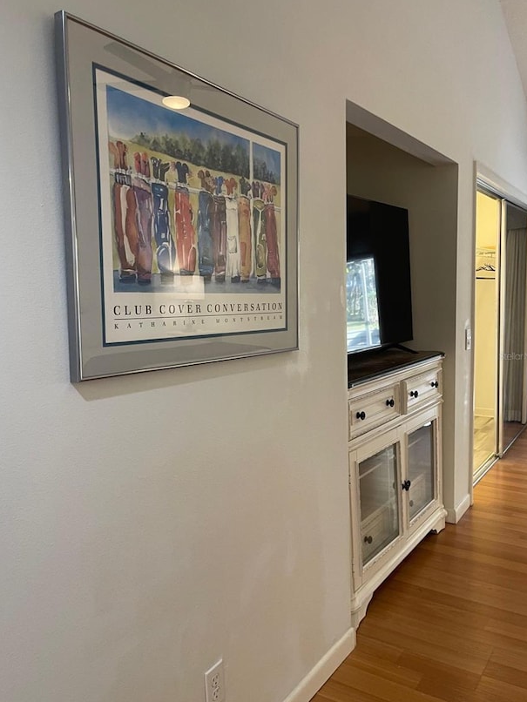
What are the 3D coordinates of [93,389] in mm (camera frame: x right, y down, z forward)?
(-347, 79, 1175)

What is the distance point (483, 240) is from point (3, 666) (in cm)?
421

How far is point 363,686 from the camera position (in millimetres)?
2002

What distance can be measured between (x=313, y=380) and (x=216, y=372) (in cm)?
51

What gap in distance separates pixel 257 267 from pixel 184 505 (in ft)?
2.16

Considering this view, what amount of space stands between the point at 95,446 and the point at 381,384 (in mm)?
1536

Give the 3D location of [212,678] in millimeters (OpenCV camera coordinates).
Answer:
(-134, 868, 1521)

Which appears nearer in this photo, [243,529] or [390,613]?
[243,529]

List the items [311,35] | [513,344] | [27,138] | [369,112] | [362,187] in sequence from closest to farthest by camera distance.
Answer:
[27,138] → [311,35] → [369,112] → [362,187] → [513,344]

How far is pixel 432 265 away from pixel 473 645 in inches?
76.3

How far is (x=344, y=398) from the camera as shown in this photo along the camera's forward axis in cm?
211

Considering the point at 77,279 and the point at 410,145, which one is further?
the point at 410,145

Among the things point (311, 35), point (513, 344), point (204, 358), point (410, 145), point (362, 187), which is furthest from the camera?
point (513, 344)

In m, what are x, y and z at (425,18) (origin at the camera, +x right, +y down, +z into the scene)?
(0.74, -1.51, 2.63)

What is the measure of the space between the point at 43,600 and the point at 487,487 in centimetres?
349

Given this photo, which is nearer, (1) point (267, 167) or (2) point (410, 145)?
(1) point (267, 167)

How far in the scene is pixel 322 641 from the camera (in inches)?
79.9

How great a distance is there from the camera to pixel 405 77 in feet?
8.05

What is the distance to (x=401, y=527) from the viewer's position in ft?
8.94

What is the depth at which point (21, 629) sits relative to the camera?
1.06 m

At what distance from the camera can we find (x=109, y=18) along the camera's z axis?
1.18m

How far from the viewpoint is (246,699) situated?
65.2 inches

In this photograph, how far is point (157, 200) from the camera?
1278 millimetres
